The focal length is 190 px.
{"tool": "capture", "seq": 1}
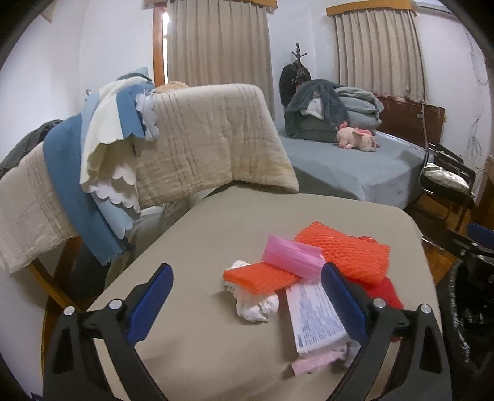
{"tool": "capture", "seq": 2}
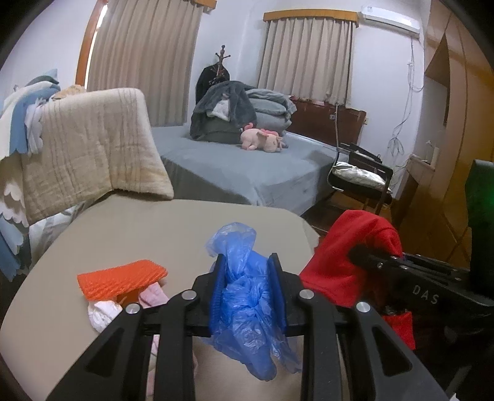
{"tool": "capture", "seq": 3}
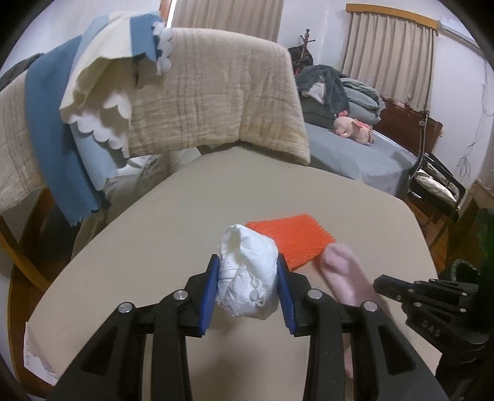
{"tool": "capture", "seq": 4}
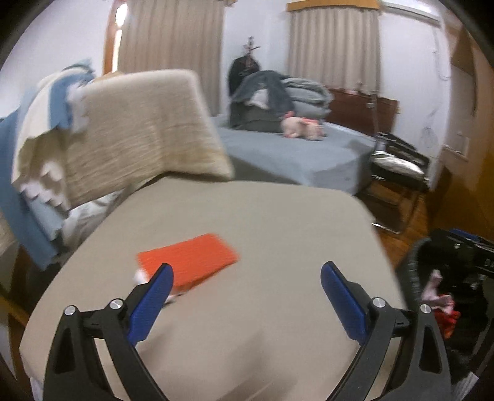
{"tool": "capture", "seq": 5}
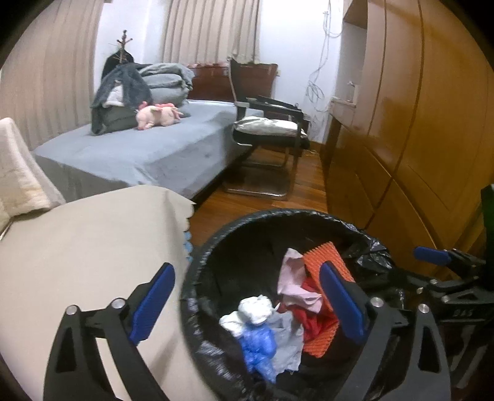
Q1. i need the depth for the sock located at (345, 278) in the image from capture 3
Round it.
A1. 19 centimeters

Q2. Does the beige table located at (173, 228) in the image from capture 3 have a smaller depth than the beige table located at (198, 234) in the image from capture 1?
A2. Yep

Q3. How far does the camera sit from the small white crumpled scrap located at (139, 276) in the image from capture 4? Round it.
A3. 19 centimeters

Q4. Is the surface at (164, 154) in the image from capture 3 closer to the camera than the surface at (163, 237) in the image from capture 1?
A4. Nope

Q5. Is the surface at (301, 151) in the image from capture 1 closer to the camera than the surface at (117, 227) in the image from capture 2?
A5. Nope

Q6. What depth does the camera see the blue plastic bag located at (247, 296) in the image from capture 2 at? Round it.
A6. 10 centimeters

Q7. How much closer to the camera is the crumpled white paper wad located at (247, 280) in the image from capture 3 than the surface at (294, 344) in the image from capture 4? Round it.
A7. 7 centimeters

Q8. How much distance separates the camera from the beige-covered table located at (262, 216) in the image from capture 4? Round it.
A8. 36 centimeters

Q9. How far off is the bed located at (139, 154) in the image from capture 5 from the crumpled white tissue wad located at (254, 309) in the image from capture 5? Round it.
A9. 68 centimeters

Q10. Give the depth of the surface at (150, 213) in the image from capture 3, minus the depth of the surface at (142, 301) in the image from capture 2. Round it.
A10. 4 centimeters

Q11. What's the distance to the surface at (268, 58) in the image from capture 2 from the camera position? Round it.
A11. 219 centimeters

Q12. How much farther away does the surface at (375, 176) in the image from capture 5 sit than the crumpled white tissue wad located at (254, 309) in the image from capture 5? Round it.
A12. 34 centimeters

